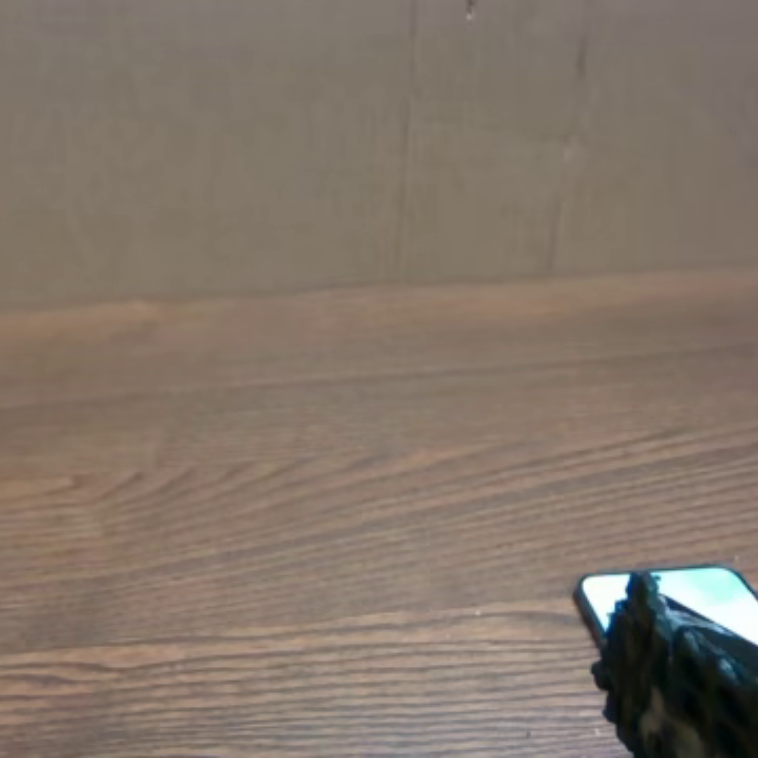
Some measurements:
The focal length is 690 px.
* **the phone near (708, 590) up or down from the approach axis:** Down.
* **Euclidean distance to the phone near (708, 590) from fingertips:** 27.9 cm.
